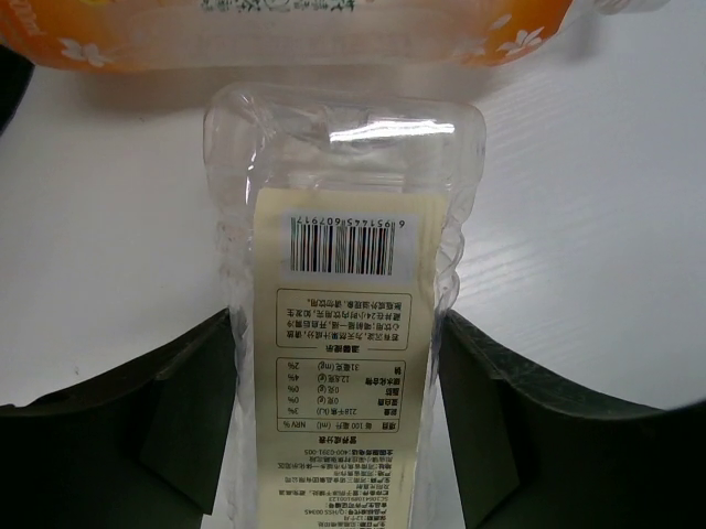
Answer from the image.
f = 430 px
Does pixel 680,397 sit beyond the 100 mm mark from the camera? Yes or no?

Yes

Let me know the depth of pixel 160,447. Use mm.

About 84 mm

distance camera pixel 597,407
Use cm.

About 6.5 cm

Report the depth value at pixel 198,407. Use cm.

About 10.3 cm

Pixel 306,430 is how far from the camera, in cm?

About 13.3 cm

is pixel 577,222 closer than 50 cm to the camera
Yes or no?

Yes

